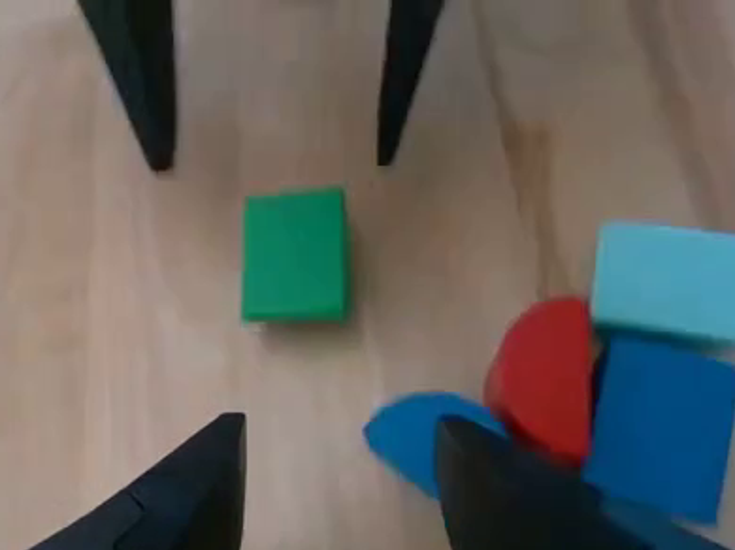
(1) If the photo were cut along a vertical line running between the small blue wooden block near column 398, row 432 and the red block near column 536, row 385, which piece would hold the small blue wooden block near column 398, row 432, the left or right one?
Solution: left
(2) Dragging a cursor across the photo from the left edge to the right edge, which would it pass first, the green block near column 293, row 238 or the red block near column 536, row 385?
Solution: the green block
